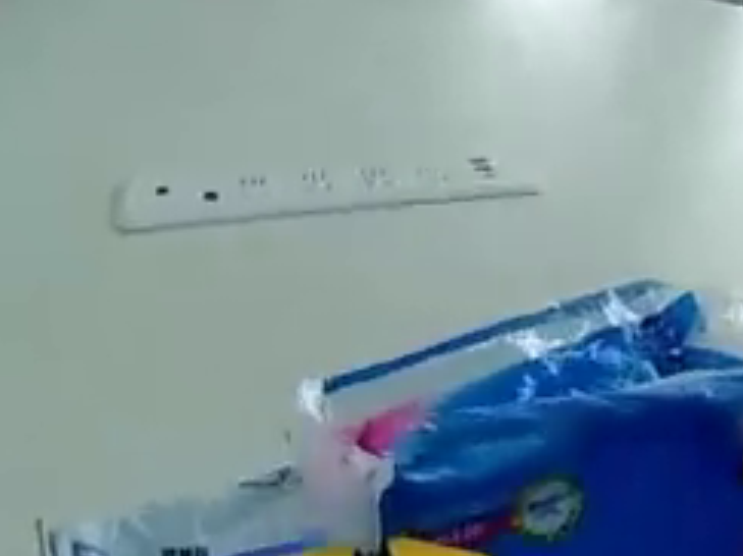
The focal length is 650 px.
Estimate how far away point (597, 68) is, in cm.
67.7
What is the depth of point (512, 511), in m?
0.125
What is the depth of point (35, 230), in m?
0.368
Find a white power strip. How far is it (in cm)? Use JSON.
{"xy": [157, 203], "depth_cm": 40.0}
